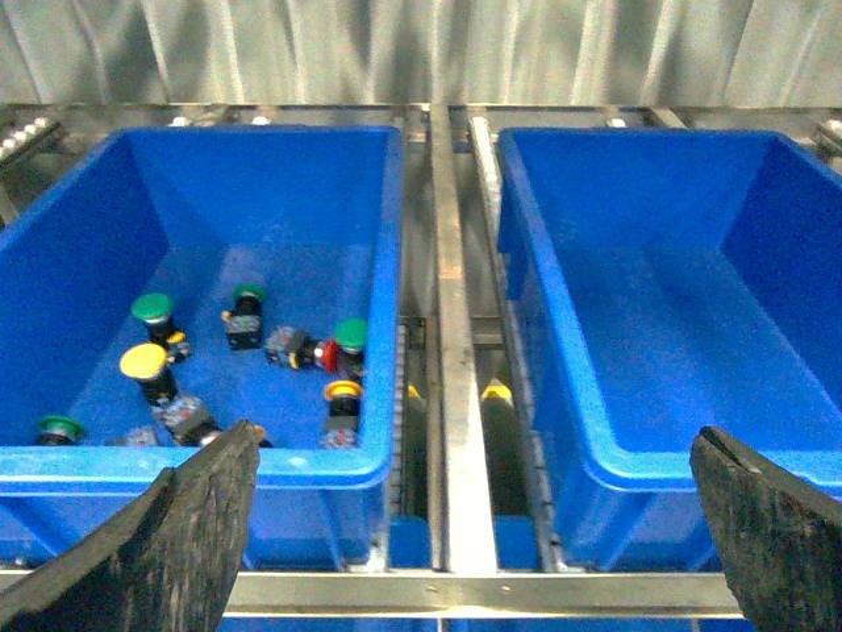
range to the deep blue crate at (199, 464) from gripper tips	1.9 inches
